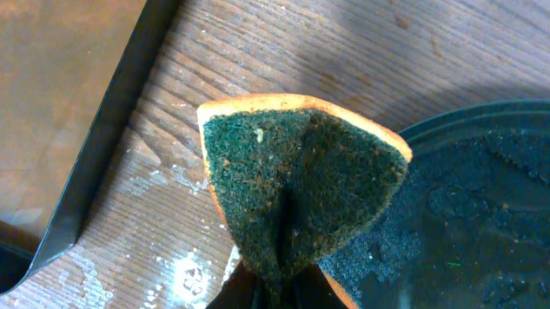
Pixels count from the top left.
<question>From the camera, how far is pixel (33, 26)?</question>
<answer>7.5 inches</answer>
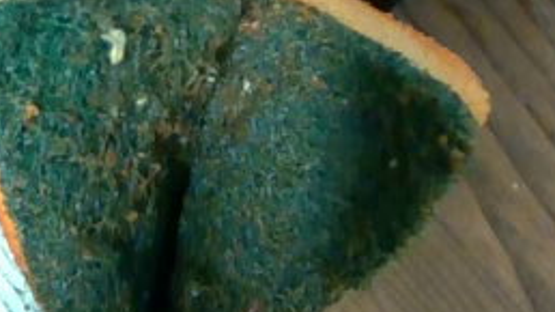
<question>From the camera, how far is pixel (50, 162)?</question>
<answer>2.6 inches</answer>
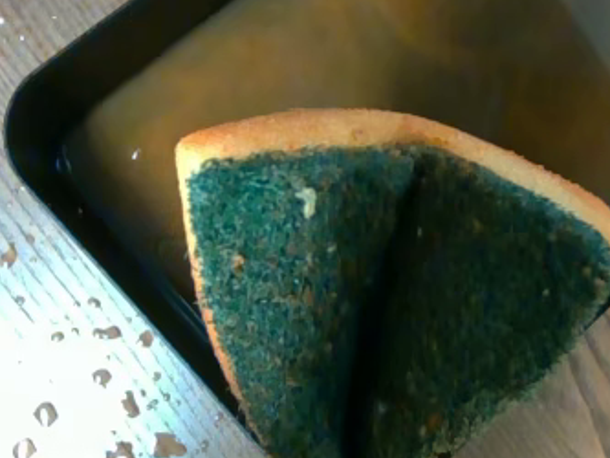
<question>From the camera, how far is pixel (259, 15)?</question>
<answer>9.3 inches</answer>
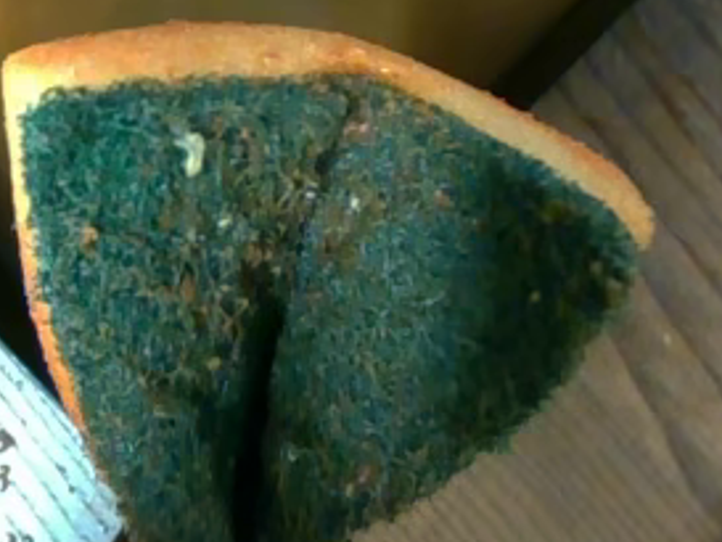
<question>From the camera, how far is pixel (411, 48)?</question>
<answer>8.9 inches</answer>
